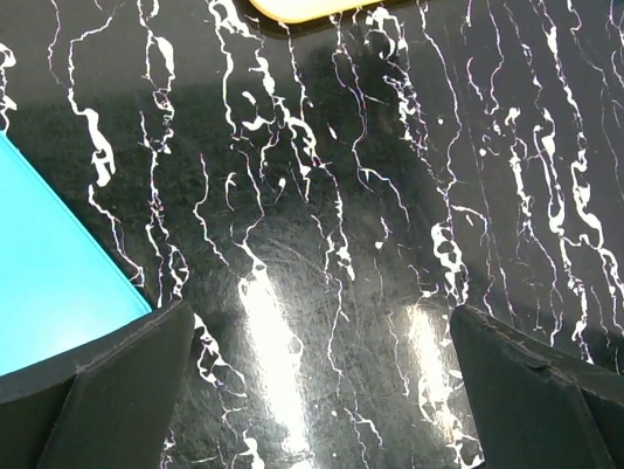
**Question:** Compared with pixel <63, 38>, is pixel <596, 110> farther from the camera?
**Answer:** Yes

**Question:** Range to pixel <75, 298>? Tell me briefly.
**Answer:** That's 28.8 cm.

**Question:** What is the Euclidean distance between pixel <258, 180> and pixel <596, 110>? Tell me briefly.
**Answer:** Looks like 36.2 cm.

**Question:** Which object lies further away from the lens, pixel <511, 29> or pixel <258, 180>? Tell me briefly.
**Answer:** Pixel <511, 29>.

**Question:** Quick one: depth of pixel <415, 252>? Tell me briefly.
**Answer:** Somewhere near 37.1 cm.

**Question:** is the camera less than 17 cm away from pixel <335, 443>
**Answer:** No

